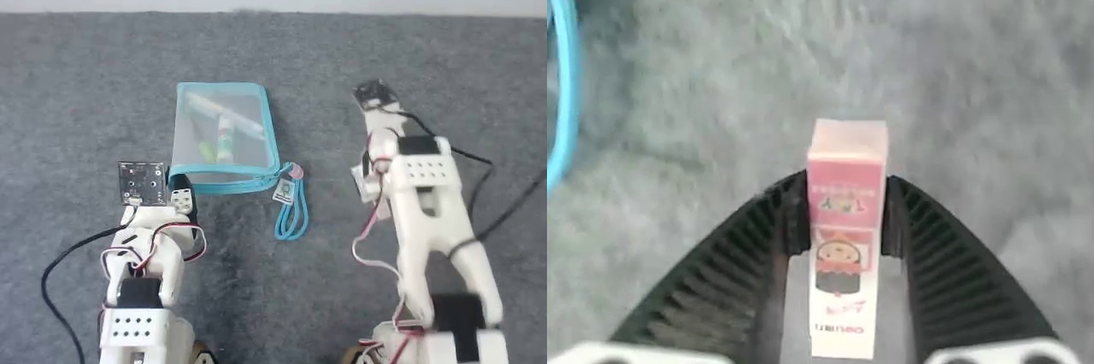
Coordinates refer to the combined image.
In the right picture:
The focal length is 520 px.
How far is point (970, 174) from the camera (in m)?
0.18
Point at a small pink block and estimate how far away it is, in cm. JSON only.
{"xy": [846, 179], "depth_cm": 11.7}
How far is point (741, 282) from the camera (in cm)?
9.3
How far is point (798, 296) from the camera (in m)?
0.19
